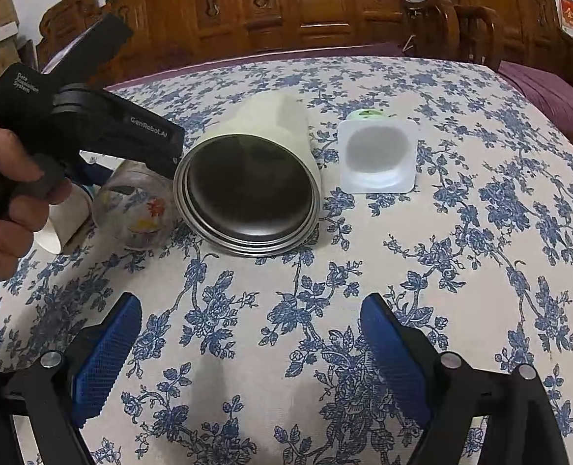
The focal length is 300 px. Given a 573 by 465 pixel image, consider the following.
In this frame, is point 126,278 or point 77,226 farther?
point 77,226

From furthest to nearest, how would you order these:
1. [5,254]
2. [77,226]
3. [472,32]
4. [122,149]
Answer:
[472,32], [77,226], [122,149], [5,254]

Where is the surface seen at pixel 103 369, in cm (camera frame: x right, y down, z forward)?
(-5.4, 4.3, 7.4)

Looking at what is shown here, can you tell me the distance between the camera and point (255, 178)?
0.209m

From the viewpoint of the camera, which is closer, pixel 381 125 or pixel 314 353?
pixel 314 353

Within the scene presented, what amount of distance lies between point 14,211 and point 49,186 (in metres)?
0.027

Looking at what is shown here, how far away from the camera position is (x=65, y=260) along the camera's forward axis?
0.227m

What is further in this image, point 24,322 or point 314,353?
point 24,322

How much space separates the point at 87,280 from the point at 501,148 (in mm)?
431

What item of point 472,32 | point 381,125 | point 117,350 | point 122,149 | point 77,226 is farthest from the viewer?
point 472,32

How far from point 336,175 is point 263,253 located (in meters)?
0.104

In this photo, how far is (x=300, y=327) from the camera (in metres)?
0.170

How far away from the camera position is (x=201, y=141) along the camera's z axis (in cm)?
15.4

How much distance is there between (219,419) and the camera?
0.439 ft

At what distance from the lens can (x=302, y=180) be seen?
205 millimetres

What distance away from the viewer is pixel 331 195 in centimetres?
24.4

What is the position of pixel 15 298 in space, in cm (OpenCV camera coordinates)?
(-25.3, 6.9, 19.6)

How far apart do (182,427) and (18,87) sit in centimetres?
19.5

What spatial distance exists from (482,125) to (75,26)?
6.260 ft

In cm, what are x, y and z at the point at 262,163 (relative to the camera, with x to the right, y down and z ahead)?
(-1.6, -4.6, 19.9)

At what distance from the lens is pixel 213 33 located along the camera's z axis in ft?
3.538

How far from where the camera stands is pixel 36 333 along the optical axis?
0.172 meters

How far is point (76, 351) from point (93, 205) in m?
0.159
